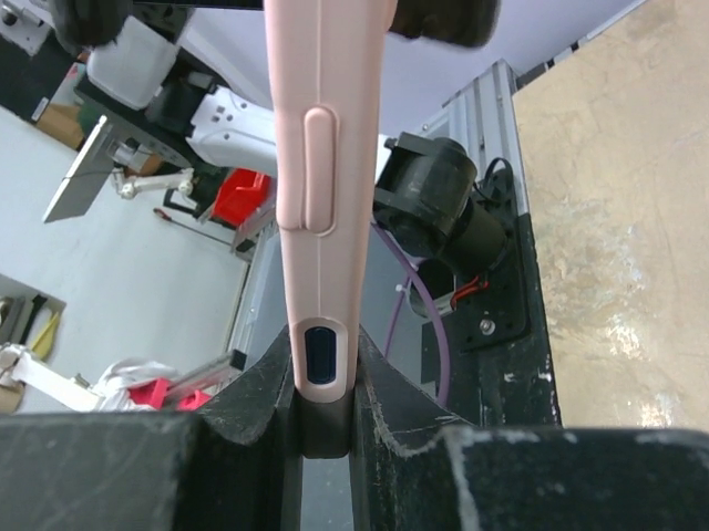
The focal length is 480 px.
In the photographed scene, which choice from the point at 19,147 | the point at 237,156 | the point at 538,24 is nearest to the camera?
the point at 237,156

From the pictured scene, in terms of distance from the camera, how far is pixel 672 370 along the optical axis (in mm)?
313

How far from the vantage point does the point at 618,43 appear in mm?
494

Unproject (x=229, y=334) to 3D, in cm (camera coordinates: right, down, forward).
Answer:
(-75.7, 41.8, 286.7)

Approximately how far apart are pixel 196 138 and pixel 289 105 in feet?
1.385

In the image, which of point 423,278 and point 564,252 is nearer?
point 564,252

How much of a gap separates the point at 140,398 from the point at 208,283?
6.750 feet

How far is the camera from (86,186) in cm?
111.9

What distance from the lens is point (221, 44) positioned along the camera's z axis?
0.652 m

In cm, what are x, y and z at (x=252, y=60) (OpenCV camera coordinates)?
(-14.4, -28.6, 66.6)

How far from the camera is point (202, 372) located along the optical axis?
826mm

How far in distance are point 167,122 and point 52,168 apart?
2.513m

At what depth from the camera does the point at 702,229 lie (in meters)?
0.342

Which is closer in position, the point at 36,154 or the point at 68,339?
the point at 68,339

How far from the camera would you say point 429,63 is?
0.640 meters

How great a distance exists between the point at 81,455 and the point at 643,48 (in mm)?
565

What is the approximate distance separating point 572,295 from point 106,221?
8.876 feet

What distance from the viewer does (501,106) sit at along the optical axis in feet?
1.934

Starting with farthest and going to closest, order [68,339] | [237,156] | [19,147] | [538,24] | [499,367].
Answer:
1. [19,147]
2. [68,339]
3. [538,24]
4. [237,156]
5. [499,367]

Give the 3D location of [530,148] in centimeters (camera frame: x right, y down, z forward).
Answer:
(18.4, -12.3, 51.7)

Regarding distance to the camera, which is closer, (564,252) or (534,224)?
(564,252)

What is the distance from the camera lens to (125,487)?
0.108 feet

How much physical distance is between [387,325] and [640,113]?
315mm
